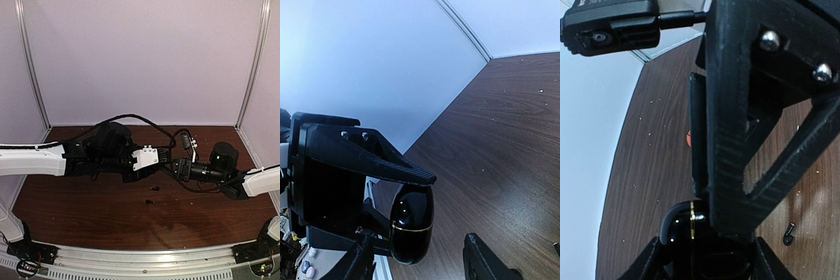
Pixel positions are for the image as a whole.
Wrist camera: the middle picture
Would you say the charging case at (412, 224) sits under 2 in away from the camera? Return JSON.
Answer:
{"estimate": false}
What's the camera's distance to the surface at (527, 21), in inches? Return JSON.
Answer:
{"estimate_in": 18.2}
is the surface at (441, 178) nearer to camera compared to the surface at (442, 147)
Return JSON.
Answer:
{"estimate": true}
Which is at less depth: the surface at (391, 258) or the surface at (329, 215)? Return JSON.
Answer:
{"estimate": "surface at (329, 215)"}
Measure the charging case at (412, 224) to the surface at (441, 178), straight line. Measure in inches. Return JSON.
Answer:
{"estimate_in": 15.1}
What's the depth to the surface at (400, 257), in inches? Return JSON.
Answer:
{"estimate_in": 3.6}
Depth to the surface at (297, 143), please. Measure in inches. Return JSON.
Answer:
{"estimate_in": 4.7}
